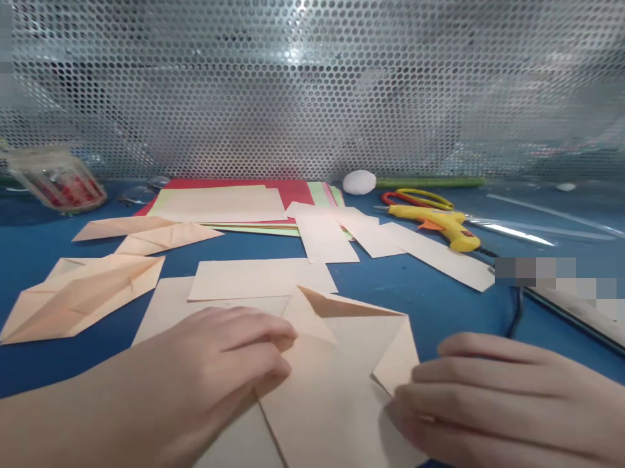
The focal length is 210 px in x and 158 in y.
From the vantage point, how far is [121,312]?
0.16 metres

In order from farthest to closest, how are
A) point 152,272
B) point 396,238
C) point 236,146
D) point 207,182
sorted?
point 236,146
point 207,182
point 396,238
point 152,272

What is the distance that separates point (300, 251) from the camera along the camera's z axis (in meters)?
0.27

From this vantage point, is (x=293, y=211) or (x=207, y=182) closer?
(x=293, y=211)

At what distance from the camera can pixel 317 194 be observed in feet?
1.37

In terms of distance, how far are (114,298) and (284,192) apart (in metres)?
0.34

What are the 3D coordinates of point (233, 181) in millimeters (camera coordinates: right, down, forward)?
(-172, -152, 428)

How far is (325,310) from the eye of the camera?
0.634 ft

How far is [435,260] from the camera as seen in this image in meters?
0.29

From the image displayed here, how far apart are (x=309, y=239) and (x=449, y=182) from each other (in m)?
0.39

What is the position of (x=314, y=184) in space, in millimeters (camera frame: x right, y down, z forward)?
(3, -142, 457)

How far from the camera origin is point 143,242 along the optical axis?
0.708 feet

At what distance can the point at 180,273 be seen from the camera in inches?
8.18

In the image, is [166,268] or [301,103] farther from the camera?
[301,103]

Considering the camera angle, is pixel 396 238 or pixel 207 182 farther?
pixel 207 182

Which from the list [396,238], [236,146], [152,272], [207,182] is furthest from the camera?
[236,146]

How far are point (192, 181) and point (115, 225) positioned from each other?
228mm

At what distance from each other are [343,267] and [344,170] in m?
0.41

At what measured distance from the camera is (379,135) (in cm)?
51.6

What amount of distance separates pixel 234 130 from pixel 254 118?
5.4 cm

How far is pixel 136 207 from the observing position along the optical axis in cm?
30.8

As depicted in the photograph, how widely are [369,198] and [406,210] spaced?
88 mm

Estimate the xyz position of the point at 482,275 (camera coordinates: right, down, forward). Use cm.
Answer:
(18.8, 6.2, 27.9)
